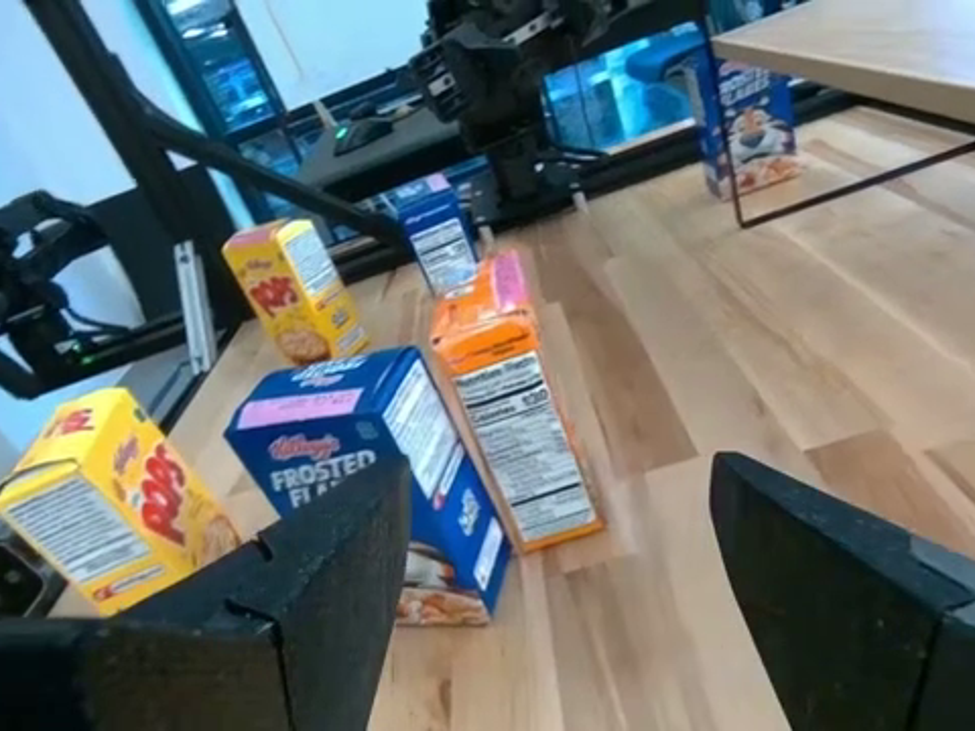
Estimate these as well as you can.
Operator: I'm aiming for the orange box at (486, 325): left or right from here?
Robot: left
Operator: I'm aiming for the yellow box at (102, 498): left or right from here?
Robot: left
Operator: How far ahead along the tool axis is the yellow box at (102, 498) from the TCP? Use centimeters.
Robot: 14.8 centimeters
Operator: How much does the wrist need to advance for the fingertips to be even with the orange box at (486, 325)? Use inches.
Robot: 5.9 inches
